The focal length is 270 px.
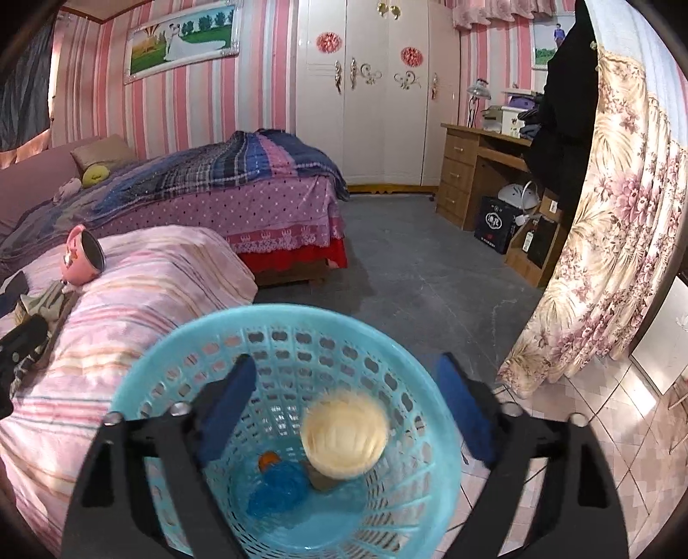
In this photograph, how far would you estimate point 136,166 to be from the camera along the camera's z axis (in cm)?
146.2

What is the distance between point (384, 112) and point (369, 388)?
7.721 ft

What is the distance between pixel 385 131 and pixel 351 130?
1.039ft

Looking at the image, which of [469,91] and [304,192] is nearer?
[304,192]

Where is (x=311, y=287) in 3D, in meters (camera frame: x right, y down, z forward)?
(-0.141, 0.021, 1.117)

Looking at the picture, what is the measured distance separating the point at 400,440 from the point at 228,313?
0.189m

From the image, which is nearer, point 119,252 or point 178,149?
point 119,252

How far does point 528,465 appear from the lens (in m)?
0.045

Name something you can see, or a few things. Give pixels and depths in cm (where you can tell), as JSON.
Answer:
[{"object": "bin", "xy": [172, 344], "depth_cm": 19.0}, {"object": "cream cup", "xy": [344, 434]}]

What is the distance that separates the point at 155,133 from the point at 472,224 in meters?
3.121

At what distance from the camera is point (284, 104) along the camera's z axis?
2.194 m

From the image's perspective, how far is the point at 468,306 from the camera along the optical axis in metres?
1.033

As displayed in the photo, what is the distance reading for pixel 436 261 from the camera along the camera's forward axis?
4.401 feet

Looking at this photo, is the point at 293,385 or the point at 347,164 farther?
the point at 347,164

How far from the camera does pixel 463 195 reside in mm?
1650

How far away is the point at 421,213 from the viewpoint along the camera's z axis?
6.416 feet

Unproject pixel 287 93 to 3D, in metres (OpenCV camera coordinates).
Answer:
(-0.578, -1.906, 2.133)

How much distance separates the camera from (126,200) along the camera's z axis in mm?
689
